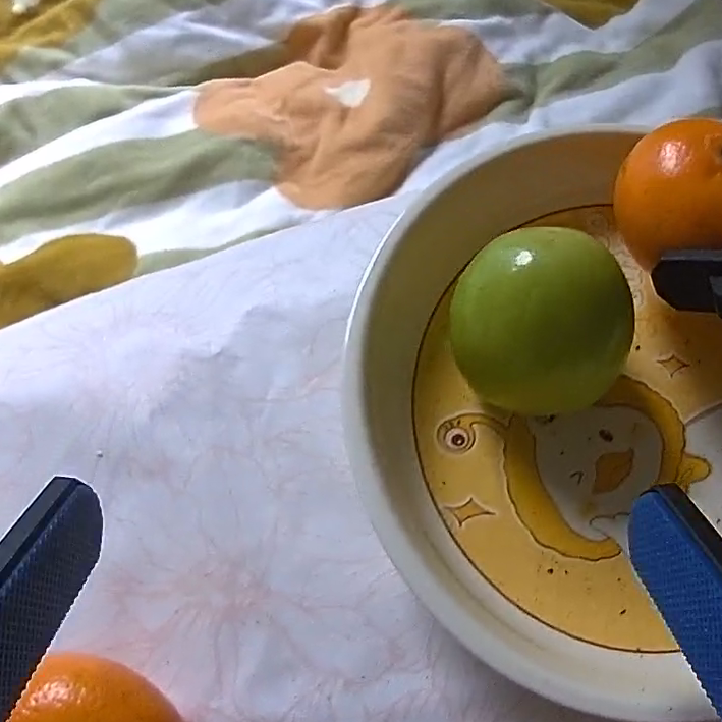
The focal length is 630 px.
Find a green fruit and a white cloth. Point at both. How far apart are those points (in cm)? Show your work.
Green fruit: at (543, 320), depth ~ 15.6 cm
White cloth: at (243, 581), depth ~ 17.0 cm
Gap across the image ~ 11.2 cm
Depth gap = 17.0 - 15.6 = 1.4 cm
Total distance = sqrt(gap across the image**2 + depth gap**2) = sqrt(11.2**2 + 1.4**2) = 11.3 cm
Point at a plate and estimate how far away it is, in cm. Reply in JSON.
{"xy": [498, 517], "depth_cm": 17.0}
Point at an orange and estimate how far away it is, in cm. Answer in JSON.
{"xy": [702, 181], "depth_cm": 16.8}
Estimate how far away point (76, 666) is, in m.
0.127
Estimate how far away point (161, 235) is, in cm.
46.6
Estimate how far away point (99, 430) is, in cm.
19.8
